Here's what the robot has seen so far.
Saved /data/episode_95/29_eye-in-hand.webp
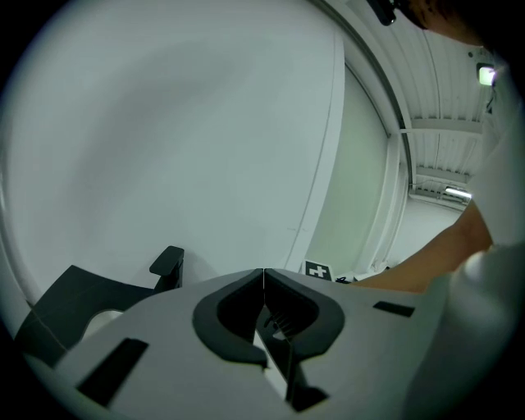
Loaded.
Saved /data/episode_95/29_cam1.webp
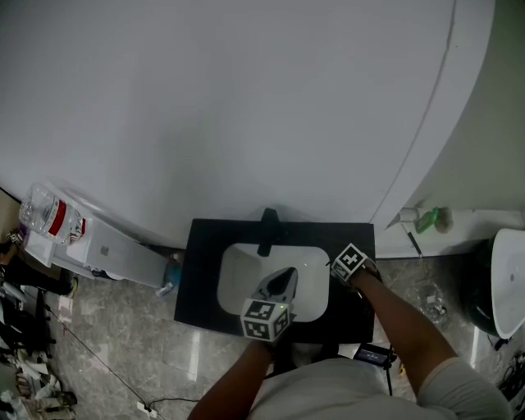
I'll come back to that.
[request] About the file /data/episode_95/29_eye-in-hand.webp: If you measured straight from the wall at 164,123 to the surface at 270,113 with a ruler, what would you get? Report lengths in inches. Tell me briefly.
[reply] It's about 11 inches.
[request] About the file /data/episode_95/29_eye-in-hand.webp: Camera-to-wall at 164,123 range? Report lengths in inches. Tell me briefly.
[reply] Depth: 8 inches.
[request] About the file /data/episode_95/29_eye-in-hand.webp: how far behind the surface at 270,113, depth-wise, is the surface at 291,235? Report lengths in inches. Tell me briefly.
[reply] 5 inches more distance.
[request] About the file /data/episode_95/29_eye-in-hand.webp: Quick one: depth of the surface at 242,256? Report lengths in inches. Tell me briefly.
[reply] Around 14 inches.
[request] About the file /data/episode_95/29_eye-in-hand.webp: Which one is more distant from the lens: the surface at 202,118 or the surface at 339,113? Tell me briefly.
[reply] That's the surface at 339,113.
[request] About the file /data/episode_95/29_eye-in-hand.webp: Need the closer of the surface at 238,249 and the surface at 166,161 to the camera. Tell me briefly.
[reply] The surface at 166,161, it seems.
